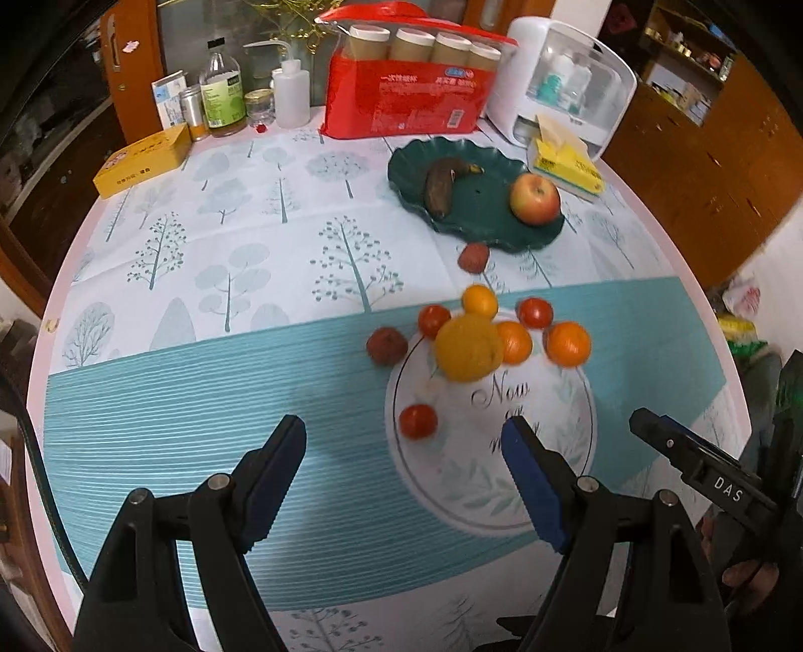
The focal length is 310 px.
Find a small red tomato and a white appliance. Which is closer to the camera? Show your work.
Small red tomato: pixel (416, 420), depth ≈ 21.3 cm
White appliance: pixel (583, 112), depth ≈ 39.5 cm
Compare the depths: 21.3 < 39.5
Closer: small red tomato
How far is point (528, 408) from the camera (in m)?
0.250
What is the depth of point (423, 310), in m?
0.258
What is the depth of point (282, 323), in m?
0.255
